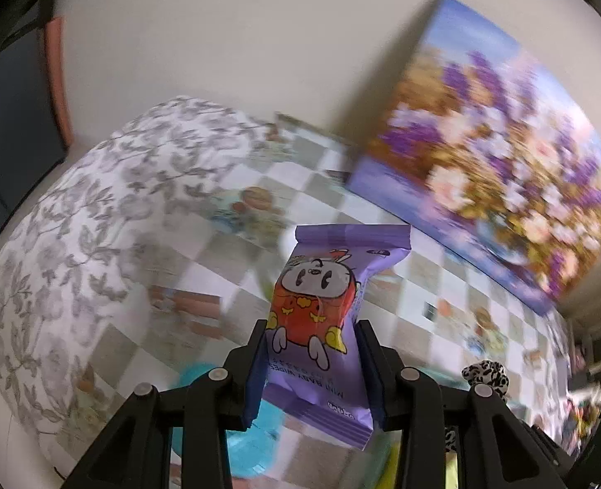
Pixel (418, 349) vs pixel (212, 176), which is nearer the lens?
Pixel (418, 349).
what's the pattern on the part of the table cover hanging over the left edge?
grey flowers and leaves
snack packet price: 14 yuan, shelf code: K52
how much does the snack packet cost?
the snack packet costs 14 yuan.
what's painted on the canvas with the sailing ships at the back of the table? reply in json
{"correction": "the canvas doesn't show sailing ships", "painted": "a bouquet of flowers"}
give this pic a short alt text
black gripper holding a cartoon packet over a table
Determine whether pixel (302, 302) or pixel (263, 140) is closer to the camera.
Pixel (302, 302).
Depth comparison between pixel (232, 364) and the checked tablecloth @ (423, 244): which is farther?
The checked tablecloth @ (423, 244).
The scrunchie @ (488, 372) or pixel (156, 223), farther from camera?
Pixel (156, 223).
